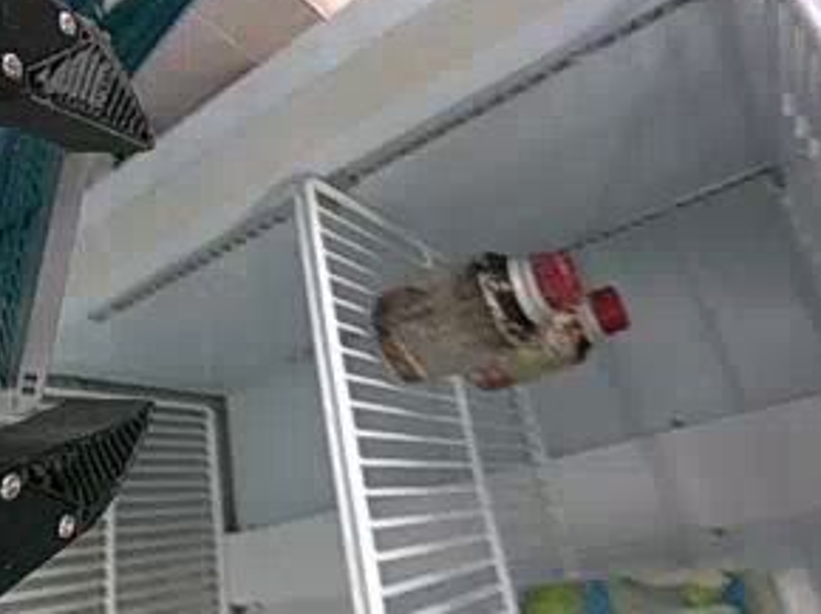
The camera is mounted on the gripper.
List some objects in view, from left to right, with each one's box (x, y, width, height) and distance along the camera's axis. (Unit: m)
1. brown bottle red cap: [529, 252, 54, 59]; 0.359 m
2. brown bottle red cap: [589, 286, 42, 51]; 0.467 m

